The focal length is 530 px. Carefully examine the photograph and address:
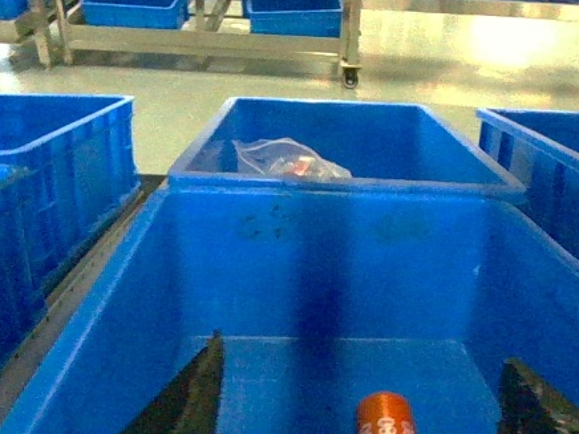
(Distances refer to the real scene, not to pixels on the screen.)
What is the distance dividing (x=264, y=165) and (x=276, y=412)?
0.375 meters

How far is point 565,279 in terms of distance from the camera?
0.362 metres

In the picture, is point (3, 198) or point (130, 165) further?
point (130, 165)

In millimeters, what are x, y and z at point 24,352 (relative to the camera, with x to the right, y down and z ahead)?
(-243, 125, 484)

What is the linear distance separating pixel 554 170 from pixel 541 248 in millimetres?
298

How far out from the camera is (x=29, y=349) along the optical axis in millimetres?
488

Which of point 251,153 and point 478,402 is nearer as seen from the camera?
point 478,402

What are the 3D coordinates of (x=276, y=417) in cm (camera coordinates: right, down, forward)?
(-1.1, 16.7, 43.5)

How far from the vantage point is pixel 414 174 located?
2.880 feet

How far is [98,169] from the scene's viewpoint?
78.1 centimetres

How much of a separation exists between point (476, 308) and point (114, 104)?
63.8 centimetres

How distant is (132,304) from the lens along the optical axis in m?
0.347

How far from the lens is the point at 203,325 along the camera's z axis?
20.61 inches

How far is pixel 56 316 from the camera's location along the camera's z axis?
21.54 inches

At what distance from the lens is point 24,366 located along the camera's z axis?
46.2cm

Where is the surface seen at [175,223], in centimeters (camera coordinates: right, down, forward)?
(-10.2, 0.6, 48.2)

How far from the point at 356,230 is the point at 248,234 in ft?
0.326

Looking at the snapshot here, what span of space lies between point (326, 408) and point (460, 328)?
16.9 centimetres

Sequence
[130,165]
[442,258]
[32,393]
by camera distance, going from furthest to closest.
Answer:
[130,165] → [442,258] → [32,393]

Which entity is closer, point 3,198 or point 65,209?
point 3,198

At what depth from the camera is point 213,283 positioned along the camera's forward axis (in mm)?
509

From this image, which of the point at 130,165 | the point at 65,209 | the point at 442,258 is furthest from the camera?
the point at 130,165

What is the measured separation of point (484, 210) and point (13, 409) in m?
0.408
